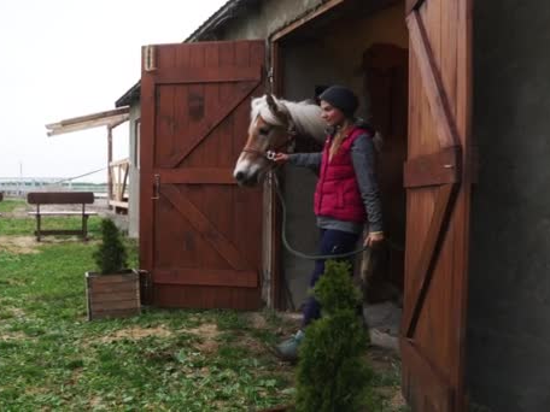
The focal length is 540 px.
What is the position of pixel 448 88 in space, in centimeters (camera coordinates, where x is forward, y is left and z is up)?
(245, -77, 52)

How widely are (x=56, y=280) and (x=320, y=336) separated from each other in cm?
569

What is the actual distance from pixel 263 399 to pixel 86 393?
111 centimetres

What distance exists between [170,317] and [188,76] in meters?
2.39

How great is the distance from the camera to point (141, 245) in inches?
220

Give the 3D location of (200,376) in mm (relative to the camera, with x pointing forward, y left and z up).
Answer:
(3653, 501, -1150)

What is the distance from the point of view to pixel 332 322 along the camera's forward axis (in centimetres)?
229

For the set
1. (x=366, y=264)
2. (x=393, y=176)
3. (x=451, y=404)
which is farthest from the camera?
(x=393, y=176)

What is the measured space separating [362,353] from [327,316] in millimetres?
211

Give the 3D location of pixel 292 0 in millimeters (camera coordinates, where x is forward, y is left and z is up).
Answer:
(4895, -155, 1847)

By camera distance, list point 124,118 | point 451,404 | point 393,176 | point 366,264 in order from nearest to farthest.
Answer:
point 451,404 → point 366,264 → point 393,176 → point 124,118

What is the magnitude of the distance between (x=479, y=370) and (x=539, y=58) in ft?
5.11

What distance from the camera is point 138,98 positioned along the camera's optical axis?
451 inches

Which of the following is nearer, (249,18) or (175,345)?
(175,345)

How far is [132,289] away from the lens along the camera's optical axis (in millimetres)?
5218

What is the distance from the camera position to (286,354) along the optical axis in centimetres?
392

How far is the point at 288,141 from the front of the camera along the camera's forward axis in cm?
461

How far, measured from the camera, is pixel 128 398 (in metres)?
3.27

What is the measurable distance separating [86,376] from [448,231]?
8.54 ft

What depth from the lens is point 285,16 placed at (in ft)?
16.4

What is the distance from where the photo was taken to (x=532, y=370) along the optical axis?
98.8 inches

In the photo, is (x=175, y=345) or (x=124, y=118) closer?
(x=175, y=345)

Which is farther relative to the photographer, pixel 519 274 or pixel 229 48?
pixel 229 48
